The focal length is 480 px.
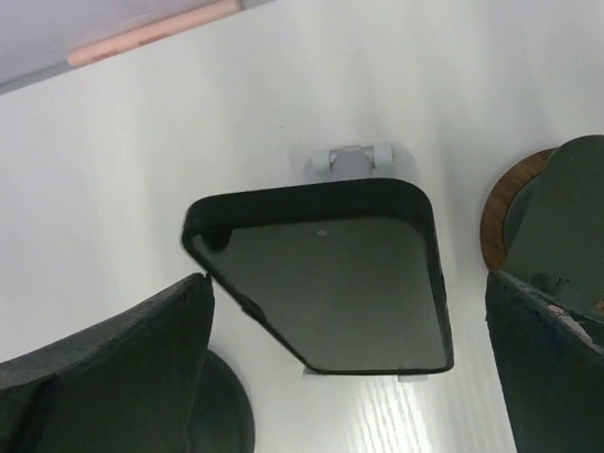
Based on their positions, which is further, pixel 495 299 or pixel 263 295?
pixel 263 295

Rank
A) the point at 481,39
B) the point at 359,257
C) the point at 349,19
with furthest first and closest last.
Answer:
the point at 349,19
the point at 481,39
the point at 359,257

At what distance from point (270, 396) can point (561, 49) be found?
0.846ft

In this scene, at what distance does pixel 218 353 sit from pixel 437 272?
0.19 m

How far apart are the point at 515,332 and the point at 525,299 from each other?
10 millimetres

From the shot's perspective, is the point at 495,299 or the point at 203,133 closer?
the point at 495,299

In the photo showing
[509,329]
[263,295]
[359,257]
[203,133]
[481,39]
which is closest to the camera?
[509,329]

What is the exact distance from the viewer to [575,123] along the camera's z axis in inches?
9.52

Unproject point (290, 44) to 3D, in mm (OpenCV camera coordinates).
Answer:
(-6, -112, 295)

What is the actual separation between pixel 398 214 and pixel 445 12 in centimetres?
19.5

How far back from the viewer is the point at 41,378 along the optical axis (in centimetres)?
7.7

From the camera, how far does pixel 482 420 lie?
24.8 centimetres

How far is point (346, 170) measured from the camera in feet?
0.82

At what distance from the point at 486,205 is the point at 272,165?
0.13 m

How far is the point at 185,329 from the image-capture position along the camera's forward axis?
0.418ft

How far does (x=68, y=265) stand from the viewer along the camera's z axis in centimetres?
33.2

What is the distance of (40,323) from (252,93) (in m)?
0.21

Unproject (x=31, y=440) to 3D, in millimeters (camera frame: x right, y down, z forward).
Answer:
(-37, 29, 69)

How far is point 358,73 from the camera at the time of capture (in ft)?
0.92

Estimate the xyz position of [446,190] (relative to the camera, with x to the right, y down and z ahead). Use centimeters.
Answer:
(8.2, -2.0, 26.1)

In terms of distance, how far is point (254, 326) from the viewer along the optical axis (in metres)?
0.29

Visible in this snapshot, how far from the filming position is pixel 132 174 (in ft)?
1.06

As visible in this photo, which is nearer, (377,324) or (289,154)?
(377,324)
